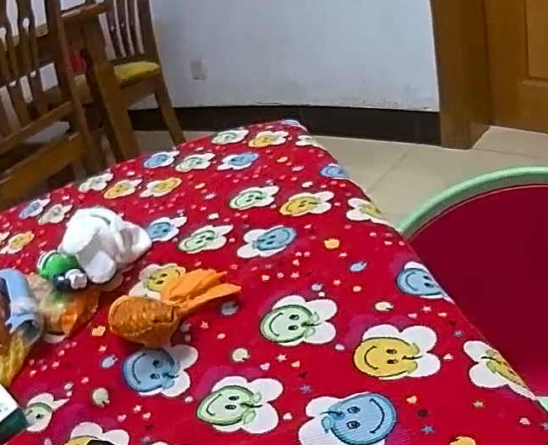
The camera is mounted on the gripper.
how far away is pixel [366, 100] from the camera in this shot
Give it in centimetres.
190cm.

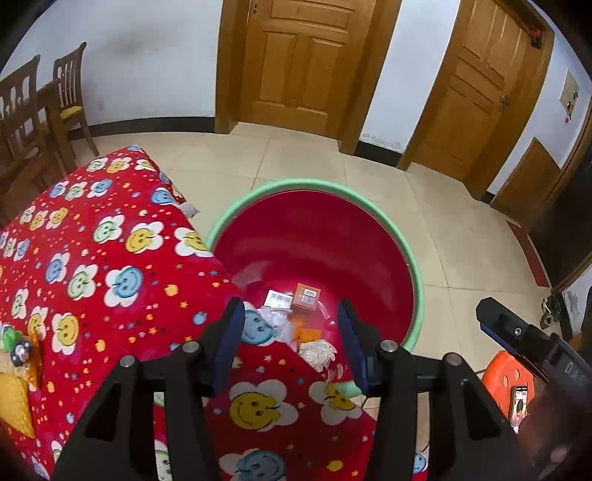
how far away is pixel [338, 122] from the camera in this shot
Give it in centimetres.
148cm.

